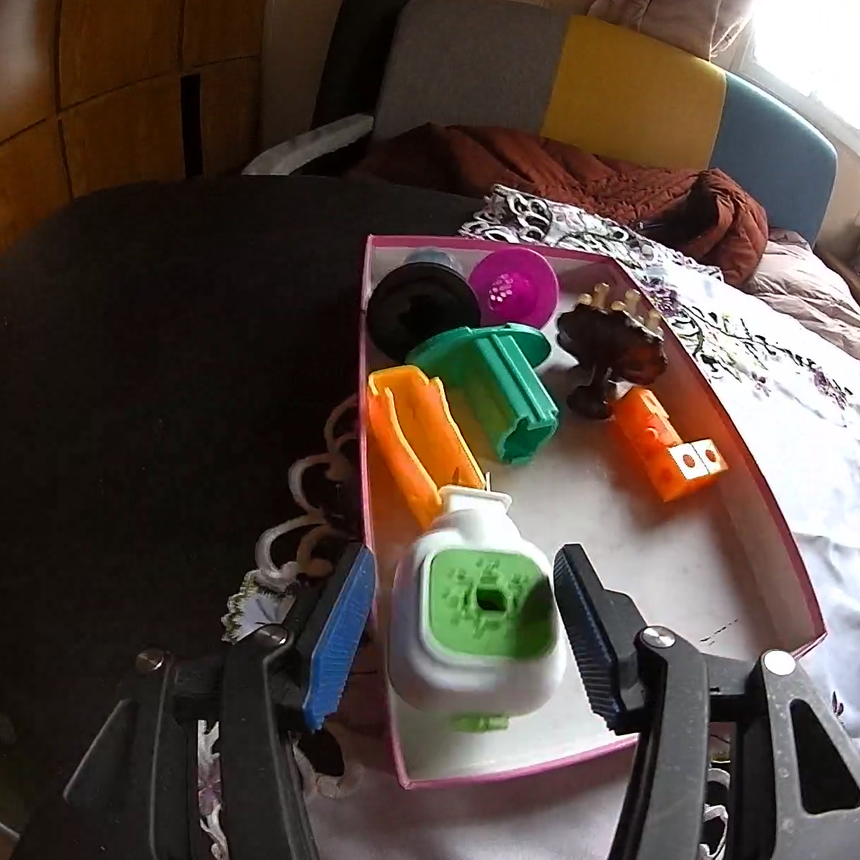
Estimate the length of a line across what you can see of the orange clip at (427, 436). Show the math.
Physical size ≈ 3.1 cm
Edges: (384, 456), (456, 424)
Apparent size = √((456 - 384)² + (456 - 424)²) = 79 px
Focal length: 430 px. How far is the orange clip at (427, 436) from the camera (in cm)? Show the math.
Depth = focal length × physical size / apparent size = 430 × 3.1 / 79 = 16.9 cm
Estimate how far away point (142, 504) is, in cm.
15.7
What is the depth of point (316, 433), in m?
0.199
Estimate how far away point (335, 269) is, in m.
0.295
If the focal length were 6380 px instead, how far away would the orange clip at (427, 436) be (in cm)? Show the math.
Depth = focal length × physical size / apparent size = 6380 × 3.1 / 79 = 250.4 cm
